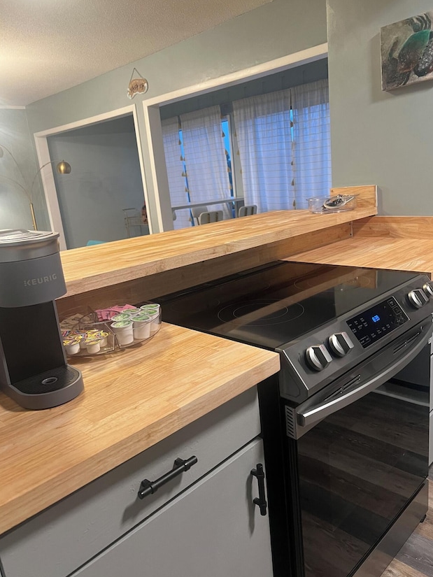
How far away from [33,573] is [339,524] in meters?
0.84

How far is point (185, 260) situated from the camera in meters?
1.27

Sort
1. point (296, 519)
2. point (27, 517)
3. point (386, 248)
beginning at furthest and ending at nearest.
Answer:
point (386, 248)
point (296, 519)
point (27, 517)

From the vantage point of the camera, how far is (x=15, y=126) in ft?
18.2

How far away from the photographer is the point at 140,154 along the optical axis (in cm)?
427

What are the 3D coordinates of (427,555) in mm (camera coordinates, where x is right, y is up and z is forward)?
(709, -897, 1483)

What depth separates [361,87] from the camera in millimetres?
2185

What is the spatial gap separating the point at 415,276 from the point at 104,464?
1227mm

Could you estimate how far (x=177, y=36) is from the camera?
348 centimetres

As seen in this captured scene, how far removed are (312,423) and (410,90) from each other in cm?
171

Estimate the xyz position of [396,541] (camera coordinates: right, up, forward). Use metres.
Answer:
(0.60, -0.84, 1.47)

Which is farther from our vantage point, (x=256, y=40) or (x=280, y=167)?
(x=280, y=167)

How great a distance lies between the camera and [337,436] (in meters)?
1.15

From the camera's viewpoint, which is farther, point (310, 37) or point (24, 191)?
point (24, 191)

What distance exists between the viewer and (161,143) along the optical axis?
4.21m

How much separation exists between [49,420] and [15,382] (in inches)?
5.7

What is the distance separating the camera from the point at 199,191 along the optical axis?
687cm

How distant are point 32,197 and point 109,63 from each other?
2467 mm

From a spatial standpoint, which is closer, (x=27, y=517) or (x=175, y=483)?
(x=27, y=517)

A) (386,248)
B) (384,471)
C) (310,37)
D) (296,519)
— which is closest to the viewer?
(296,519)

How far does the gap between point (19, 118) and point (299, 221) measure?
5.06 meters

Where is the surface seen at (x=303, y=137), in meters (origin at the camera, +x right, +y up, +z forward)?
(1.06, 1.84, 5.41)

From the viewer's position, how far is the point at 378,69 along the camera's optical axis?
2.10 m
